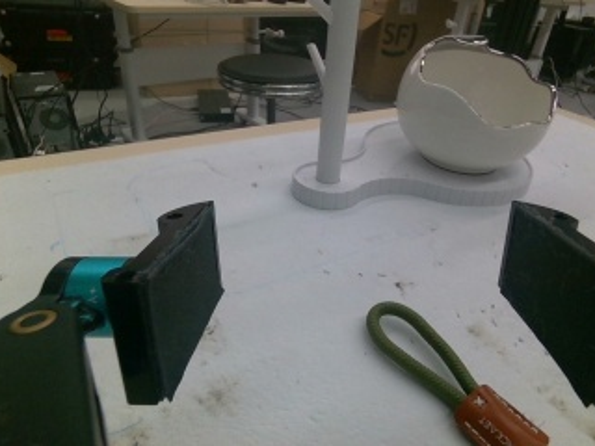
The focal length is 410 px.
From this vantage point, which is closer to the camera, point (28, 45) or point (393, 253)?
point (393, 253)

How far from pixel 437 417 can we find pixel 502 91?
0.303 metres

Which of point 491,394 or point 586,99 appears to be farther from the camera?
point 586,99

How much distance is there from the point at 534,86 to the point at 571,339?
0.338 meters

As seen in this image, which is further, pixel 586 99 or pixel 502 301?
pixel 586 99

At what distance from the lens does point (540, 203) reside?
13.88 inches

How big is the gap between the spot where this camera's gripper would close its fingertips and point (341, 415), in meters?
0.102

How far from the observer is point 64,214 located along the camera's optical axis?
0.297 m

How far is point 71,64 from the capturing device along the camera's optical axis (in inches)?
92.25

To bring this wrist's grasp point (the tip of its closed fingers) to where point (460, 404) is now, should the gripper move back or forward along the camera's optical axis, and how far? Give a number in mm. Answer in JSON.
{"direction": "forward", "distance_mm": 63}

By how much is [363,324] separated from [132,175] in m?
0.236

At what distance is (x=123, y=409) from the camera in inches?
7.00

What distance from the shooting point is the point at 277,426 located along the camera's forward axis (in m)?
0.173

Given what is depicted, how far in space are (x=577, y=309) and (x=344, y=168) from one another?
0.291 m

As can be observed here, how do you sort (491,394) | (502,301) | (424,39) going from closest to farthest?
(491,394) → (502,301) → (424,39)

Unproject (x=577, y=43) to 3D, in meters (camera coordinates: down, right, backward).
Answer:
(-1.575, 2.453, -3.347)

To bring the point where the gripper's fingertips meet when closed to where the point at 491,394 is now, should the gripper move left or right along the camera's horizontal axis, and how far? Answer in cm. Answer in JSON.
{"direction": "right", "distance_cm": 6.9}

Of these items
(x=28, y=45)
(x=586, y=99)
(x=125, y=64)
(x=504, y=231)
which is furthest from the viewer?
(x=586, y=99)

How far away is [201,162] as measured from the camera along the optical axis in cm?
37.7

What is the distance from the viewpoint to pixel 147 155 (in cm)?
38.5

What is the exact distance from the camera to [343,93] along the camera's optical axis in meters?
0.295

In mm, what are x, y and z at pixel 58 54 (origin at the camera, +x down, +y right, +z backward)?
(-926, -1308, -2301)

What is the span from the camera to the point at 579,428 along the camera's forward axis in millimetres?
175

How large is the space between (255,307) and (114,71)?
2.595 metres

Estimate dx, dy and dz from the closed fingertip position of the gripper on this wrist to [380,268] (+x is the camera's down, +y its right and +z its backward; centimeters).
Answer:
(2.3, 3.8, -15.2)

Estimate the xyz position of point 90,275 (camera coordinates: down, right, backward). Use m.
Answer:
(0.010, -0.039, -0.078)

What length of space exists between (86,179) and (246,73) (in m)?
0.849
